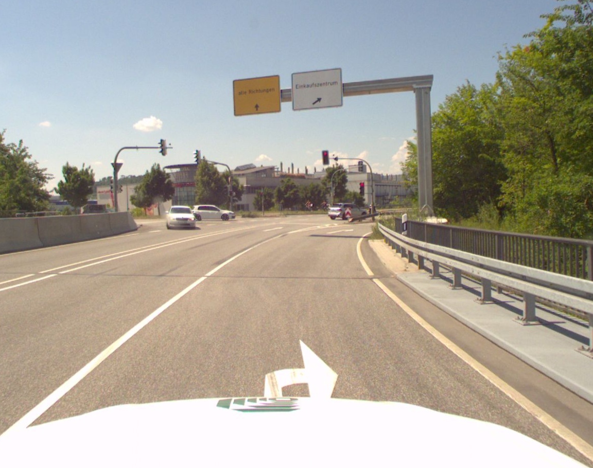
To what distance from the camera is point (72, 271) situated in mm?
11692

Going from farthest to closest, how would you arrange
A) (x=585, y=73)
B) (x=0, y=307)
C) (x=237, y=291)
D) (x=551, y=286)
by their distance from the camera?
(x=585, y=73) → (x=237, y=291) → (x=0, y=307) → (x=551, y=286)

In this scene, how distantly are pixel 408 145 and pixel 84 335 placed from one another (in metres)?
25.9

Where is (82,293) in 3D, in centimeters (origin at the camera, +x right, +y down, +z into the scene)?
(-392, 107, 880)

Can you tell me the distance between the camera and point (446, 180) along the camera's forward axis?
28.1m

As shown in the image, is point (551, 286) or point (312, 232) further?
point (312, 232)

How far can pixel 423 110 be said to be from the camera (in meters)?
25.4

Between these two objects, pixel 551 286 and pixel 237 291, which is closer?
pixel 551 286

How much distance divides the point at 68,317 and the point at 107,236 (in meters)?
18.9

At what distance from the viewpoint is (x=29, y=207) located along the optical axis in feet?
94.9

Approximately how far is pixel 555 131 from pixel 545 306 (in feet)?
39.9

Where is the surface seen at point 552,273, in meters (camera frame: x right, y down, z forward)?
(2.70, 0.40, 5.64)

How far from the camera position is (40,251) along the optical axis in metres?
16.9

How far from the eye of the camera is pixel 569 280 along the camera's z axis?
5301 mm

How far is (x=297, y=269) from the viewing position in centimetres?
1269

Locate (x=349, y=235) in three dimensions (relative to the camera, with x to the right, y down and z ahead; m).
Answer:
(2.83, 0.03, 28.30)

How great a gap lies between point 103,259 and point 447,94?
21.6m

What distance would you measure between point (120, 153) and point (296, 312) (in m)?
30.7

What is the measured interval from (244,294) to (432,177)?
61.0 ft

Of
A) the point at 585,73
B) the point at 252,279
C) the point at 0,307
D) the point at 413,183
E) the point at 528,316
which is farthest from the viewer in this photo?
the point at 413,183

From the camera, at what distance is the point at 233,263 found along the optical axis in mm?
13968

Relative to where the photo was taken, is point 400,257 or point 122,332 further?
point 400,257

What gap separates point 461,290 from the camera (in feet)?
29.2
